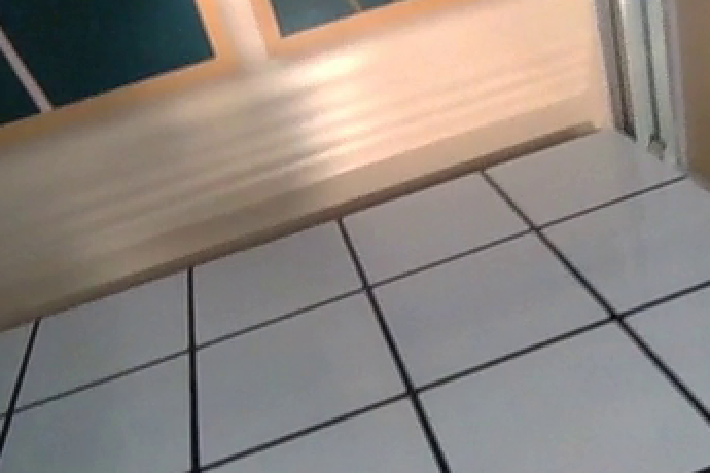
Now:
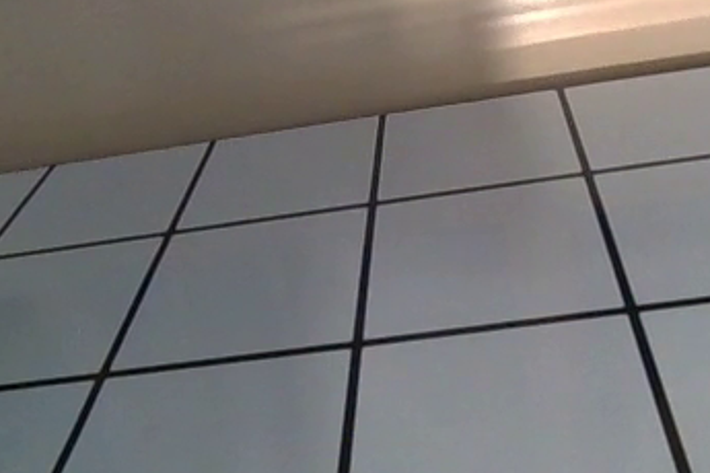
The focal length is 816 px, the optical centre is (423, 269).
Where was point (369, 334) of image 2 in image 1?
[204, 460]
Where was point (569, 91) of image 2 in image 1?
[346, 219]
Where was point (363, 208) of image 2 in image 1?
[185, 355]
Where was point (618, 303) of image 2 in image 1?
[401, 389]
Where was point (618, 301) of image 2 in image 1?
[401, 388]
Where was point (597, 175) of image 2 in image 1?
[375, 288]
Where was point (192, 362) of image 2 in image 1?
out of view
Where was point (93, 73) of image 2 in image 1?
out of view
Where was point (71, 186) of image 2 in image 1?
out of view
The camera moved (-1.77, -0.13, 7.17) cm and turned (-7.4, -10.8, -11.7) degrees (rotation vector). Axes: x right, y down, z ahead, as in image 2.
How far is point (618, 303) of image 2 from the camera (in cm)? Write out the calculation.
Same point in image 1: (401, 389)
Lens distortion: small
Without the rotation = (401, 389) rotated by (7.4, 10.8, 11.7) degrees = (541, 293)
Parallax in x = 541 - 618 = -77 px
Pixels from centre = 541 - 423 = 118 px
Depth = (focal length * move right - pixels from centre * move ahead) / parallax = (816 * (-1.77) - 118 * 7.17) / (-77) = (-1444.32 - 846.06) / (-77) = -2290.38 / (-77) = 29.7 cm
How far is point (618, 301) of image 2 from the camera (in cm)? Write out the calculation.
Same point in image 1: (401, 388)
Lens distortion: small
Without the rotation = (401, 388) rotated by (7.4, 10.8, 11.7) degrees = (541, 292)
Parallax in x = 541 - 618 = -77 px
Pixels from centre = 541 - 423 = 118 px
Depth = (focal length * move right - pixels from centre * move ahead) / parallax = (816 * (-1.77) - 118 * 7.17) / (-77) = (-1444.32 - 846.06) / (-77) = -2290.38 / (-77) = 29.7 cm
